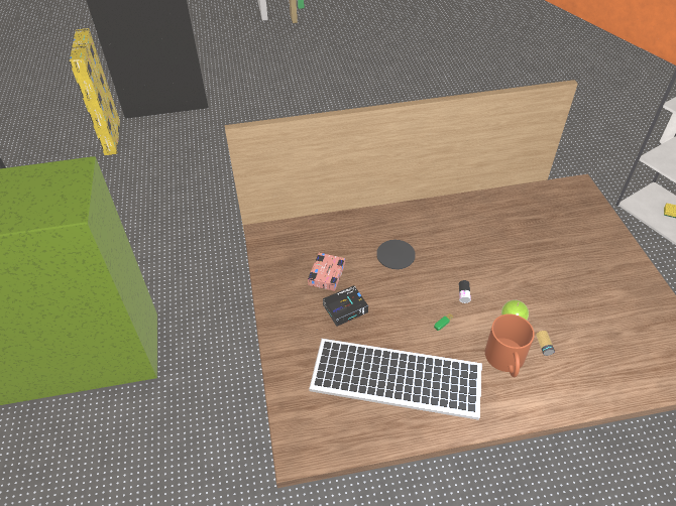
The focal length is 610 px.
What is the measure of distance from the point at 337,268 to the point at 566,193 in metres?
0.71

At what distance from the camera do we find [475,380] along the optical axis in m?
1.31

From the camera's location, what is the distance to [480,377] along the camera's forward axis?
51.95 inches

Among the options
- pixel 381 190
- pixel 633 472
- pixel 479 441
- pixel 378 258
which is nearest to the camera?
pixel 479 441

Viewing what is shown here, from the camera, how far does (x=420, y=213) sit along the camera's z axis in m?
1.67

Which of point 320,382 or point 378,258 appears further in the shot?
point 378,258

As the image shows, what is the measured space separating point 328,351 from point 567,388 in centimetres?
51.8

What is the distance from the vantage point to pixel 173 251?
282.1 cm

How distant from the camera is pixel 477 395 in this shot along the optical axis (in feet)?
4.23

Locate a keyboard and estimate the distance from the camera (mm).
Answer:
(398, 378), 1316 mm

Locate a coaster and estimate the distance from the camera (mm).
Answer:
(396, 254), 1568 mm

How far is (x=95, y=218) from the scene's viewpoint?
5.990 ft

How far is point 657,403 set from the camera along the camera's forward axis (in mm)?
1288

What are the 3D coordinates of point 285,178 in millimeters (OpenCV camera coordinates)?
(-158, -221, 1815)

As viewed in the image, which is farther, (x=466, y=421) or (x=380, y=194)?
(x=380, y=194)

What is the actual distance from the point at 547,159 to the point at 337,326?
988 mm

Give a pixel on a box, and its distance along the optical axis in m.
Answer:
(345, 305), 1.431 m

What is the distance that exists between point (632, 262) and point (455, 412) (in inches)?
25.47

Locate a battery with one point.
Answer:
[545,343]

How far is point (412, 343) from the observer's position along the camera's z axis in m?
1.40

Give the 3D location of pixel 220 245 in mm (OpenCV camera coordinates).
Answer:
(-548, -35, 2842)
